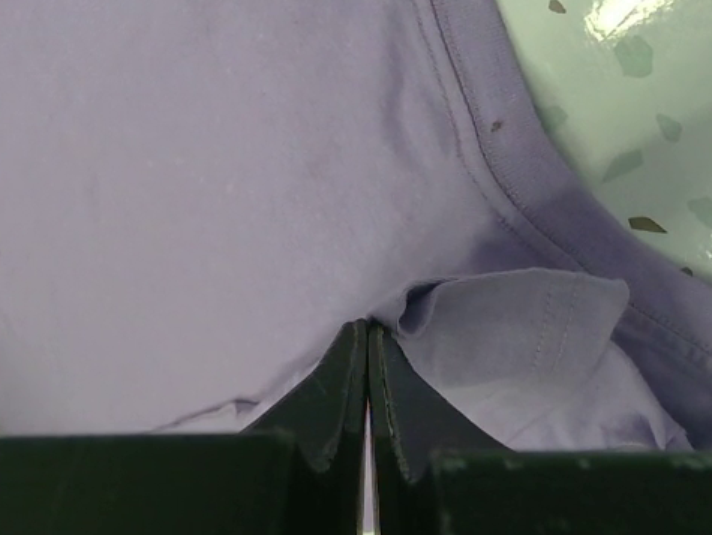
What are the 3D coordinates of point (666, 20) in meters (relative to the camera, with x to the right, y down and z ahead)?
(0.080, -0.064, 0.148)

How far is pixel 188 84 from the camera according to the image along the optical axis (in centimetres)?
25.3

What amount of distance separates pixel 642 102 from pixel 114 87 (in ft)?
0.761

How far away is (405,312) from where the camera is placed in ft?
0.521

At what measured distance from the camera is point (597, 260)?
0.606 ft

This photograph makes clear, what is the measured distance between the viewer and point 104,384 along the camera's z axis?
1.391 feet

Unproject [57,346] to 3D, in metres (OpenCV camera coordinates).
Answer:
(-0.220, 0.059, 0.440)

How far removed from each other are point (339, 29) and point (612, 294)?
4.95 inches

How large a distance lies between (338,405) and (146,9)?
22.1cm

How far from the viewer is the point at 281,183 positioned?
0.809 ft

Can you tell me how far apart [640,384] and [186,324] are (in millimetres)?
235

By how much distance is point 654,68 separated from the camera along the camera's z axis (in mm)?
154

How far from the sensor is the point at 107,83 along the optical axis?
283 mm

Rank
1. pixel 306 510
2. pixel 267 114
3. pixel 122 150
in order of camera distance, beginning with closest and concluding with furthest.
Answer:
pixel 306 510, pixel 267 114, pixel 122 150

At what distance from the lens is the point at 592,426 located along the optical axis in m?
0.204

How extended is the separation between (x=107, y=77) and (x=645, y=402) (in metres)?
0.267

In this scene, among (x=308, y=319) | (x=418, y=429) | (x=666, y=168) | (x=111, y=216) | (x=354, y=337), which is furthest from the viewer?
(x=111, y=216)

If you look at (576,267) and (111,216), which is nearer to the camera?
(576,267)

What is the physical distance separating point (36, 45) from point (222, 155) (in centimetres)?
13.0

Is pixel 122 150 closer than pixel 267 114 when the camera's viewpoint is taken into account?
No

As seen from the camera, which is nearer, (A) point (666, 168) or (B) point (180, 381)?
(A) point (666, 168)

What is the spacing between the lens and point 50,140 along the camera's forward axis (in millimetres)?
331

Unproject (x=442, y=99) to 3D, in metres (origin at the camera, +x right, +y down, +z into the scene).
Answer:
(0.028, -0.055, 0.191)
